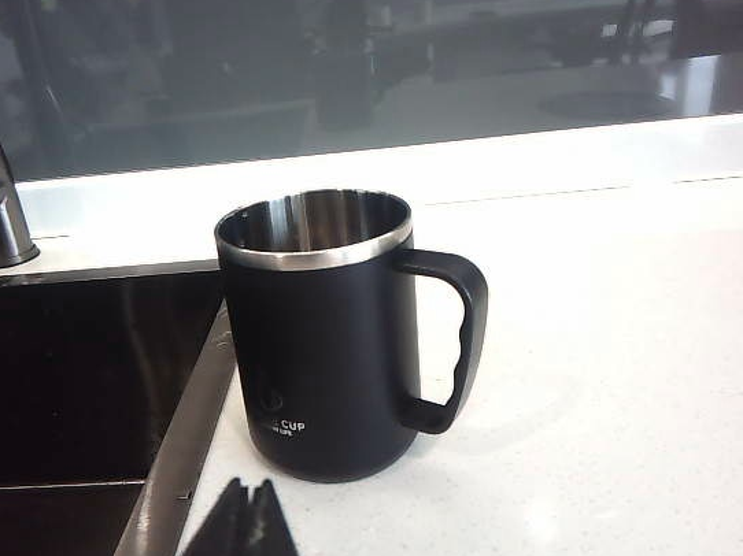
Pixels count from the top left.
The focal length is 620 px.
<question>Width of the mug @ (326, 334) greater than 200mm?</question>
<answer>no</answer>
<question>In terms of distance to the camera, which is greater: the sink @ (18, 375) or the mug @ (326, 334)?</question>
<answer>the sink</answer>
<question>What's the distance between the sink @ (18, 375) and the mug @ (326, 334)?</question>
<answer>39.2cm</answer>
